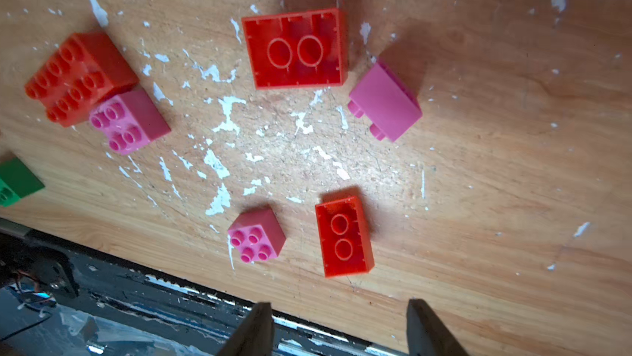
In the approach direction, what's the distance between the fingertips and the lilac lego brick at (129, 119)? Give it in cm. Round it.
10
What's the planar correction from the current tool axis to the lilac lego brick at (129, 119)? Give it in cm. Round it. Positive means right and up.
[-14, 4]
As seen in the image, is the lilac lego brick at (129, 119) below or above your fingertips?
above
